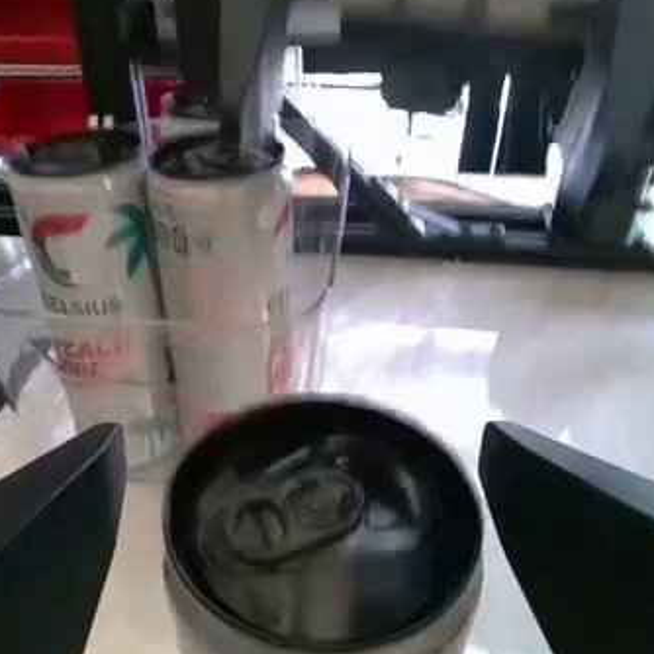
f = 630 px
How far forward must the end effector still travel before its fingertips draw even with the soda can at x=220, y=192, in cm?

13.0 cm

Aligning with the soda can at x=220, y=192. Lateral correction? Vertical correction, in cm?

Left: 2.1 cm; up: 2.6 cm

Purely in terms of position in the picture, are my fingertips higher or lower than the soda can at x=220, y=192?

Lower

